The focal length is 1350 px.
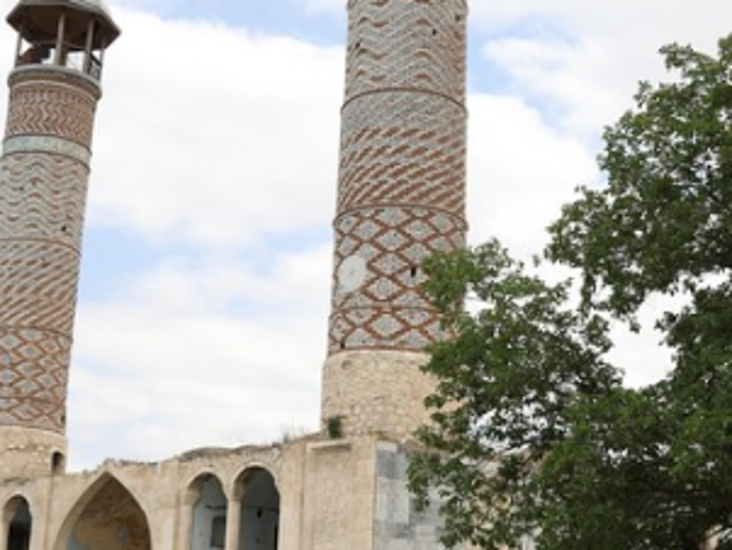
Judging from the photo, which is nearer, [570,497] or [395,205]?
[570,497]

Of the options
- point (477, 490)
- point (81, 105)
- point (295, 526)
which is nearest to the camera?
point (477, 490)

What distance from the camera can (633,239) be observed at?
1358 centimetres

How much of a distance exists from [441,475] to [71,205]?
18.2m

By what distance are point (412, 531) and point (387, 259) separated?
15.1ft

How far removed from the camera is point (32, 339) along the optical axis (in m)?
29.5

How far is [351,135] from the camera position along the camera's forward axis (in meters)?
24.0

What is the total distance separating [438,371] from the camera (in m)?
14.1

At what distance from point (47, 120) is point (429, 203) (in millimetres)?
11550

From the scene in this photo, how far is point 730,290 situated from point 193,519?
1352 centimetres

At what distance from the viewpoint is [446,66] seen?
79.3 ft

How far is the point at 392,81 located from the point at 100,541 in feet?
36.1

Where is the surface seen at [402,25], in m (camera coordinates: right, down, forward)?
(0.65, -4.43, 24.07)

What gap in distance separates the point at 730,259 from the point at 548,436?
255 centimetres

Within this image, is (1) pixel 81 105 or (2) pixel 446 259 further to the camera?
(1) pixel 81 105

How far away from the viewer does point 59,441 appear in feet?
97.0

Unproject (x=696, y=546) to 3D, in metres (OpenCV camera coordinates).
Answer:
(3.33, 2.73, 13.44)

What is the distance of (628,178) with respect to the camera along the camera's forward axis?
1382cm

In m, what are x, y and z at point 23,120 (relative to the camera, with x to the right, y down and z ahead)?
(-7.64, -3.46, 31.07)

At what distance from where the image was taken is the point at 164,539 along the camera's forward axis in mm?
24151

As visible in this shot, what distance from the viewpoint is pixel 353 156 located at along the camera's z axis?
23781 millimetres

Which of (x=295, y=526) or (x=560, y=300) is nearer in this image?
(x=560, y=300)

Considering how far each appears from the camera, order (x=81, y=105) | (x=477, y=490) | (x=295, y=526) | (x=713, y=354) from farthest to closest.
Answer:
(x=81, y=105) > (x=295, y=526) > (x=477, y=490) > (x=713, y=354)
